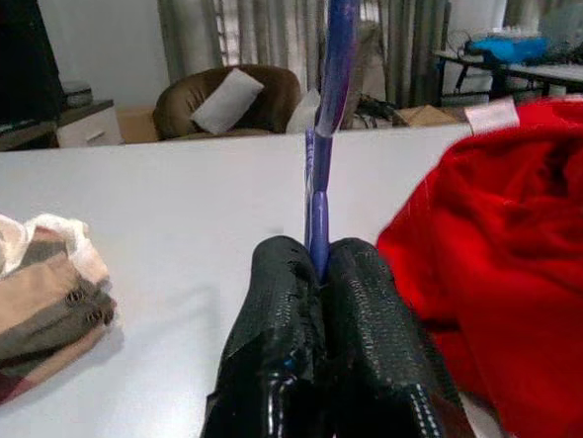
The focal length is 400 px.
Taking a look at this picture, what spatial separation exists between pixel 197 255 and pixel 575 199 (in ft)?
0.91

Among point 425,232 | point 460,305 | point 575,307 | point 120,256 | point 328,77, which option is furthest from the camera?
point 120,256

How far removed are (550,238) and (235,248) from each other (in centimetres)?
24.8

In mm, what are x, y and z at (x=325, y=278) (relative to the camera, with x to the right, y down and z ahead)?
(8, 13, 90)

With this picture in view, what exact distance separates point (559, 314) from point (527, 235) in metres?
0.04

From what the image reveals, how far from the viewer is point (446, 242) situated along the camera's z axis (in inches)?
8.57

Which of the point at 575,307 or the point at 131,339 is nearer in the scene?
the point at 575,307

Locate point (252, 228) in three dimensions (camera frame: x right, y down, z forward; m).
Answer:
(-0.039, 0.010, 0.392)

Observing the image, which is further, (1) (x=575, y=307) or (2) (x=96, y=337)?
(2) (x=96, y=337)

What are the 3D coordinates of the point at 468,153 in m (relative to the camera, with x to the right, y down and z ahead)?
(0.101, -0.037, 0.228)

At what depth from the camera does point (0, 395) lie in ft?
0.73

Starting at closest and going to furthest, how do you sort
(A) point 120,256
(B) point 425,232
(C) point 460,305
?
(C) point 460,305, (B) point 425,232, (A) point 120,256

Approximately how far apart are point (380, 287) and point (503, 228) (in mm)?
154

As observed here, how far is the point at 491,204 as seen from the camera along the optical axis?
0.21m

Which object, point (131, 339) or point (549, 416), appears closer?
point (549, 416)

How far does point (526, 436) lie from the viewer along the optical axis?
0.567ft

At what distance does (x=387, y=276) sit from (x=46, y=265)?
10.30 inches

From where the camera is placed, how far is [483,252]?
196mm

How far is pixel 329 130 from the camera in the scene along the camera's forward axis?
0.09 meters

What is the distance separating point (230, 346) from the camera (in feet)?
0.22

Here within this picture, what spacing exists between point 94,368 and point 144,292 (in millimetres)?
75

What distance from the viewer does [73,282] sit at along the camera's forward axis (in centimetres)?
25.3

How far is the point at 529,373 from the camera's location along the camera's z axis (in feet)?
0.55
